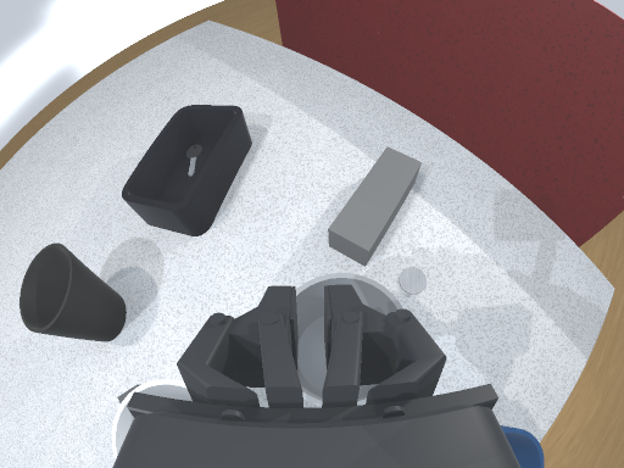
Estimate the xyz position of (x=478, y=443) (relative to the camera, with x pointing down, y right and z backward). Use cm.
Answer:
(4.0, 3.2, -4.0)

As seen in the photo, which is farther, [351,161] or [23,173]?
[23,173]

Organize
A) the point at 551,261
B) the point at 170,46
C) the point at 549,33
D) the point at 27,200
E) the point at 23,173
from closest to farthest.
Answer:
the point at 551,261 → the point at 549,33 → the point at 27,200 → the point at 23,173 → the point at 170,46

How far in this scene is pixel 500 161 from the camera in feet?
1.677

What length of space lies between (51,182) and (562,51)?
852 millimetres

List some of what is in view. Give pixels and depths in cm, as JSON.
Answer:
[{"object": "coin", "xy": [412, 280], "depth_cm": 24.8}, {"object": "cup", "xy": [82, 301], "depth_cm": 18.3}, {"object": "tray", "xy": [174, 165], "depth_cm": 33.6}, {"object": "key", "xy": [193, 156], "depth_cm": 33.7}, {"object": "block", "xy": [373, 206], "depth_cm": 25.1}]

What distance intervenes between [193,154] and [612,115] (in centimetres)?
61.2

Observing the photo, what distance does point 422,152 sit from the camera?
1.052 ft

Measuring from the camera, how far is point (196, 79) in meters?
0.443

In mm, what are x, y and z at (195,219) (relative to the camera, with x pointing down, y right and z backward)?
(-13, -111, -267)

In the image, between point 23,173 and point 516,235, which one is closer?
point 516,235

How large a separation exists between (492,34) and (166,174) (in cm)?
54.4

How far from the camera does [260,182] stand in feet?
1.036

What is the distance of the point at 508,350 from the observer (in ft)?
0.688

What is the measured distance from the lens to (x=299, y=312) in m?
0.186

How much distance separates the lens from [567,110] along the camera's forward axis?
32.1 centimetres

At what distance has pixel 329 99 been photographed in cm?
37.8

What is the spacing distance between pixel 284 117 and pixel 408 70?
37.0 centimetres
